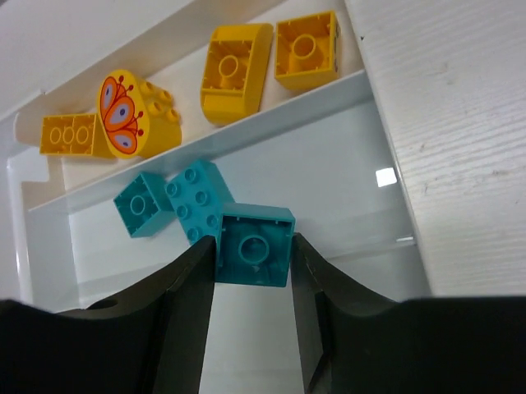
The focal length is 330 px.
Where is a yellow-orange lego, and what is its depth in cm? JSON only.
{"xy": [240, 48], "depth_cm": 18.7}
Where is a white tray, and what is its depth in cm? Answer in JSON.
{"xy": [307, 155], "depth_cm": 18.9}
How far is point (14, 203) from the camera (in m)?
0.317
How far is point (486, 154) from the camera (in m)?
0.153
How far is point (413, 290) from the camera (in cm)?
16.2
